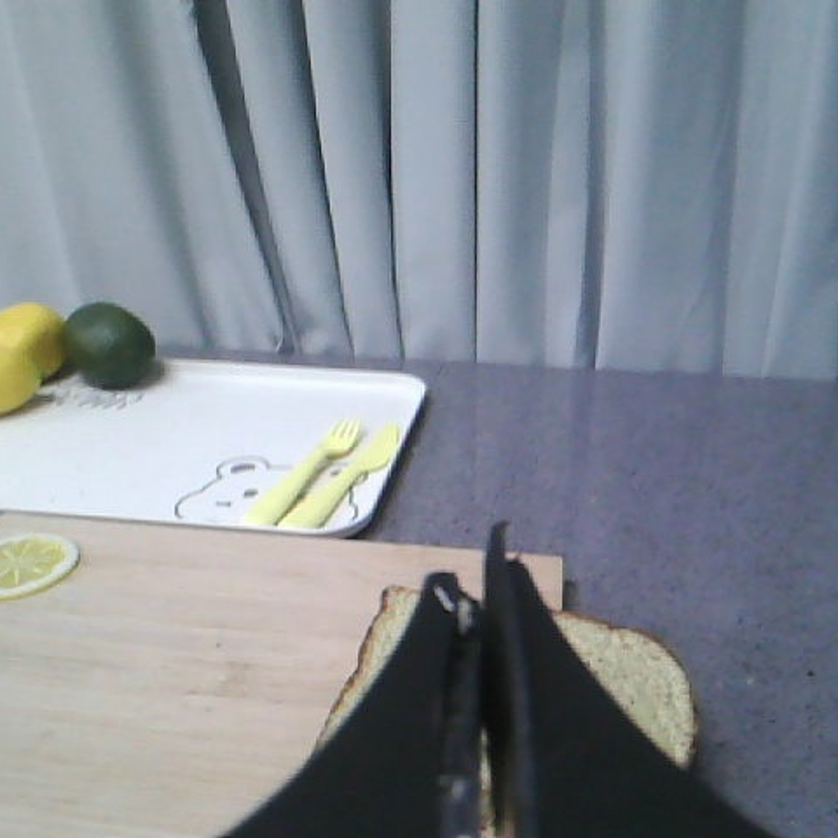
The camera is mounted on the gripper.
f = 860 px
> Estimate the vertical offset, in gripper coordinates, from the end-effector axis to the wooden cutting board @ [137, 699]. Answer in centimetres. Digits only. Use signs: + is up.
-18.3
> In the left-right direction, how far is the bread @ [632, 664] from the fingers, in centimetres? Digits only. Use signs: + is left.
-7.0
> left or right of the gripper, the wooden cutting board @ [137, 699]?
left
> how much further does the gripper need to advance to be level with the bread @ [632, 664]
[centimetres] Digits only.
21.4
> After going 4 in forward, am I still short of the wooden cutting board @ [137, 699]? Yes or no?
Yes
